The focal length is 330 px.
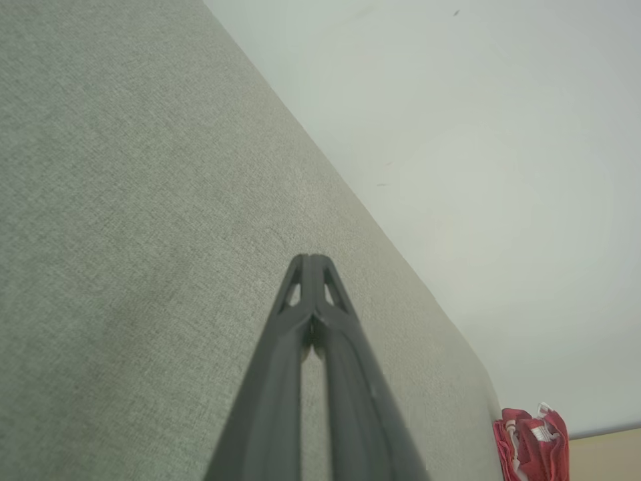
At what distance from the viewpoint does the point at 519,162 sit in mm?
643

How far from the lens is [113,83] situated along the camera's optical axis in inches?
7.33

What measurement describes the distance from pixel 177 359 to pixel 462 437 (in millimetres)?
373

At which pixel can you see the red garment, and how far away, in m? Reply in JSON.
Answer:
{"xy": [528, 447], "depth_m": 0.474}

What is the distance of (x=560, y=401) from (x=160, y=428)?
1381 mm

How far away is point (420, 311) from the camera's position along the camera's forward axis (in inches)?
18.06

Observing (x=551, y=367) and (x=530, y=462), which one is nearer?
(x=530, y=462)

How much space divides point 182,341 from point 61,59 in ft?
0.539

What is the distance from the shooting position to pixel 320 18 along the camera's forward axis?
1.736 feet

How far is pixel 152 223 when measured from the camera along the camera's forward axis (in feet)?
0.550

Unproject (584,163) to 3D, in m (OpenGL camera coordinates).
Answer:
(0.499, 0.146, -0.635)

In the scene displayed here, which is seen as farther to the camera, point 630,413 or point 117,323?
point 630,413

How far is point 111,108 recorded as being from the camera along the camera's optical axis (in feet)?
0.581

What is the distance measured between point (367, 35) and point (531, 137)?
35.0cm

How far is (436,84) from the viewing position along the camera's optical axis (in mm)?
575

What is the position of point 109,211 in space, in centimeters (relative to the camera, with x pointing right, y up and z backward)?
(-10.2, 1.4, -15.1)

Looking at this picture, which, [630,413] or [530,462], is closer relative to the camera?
[530,462]

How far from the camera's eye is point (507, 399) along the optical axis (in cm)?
109.5
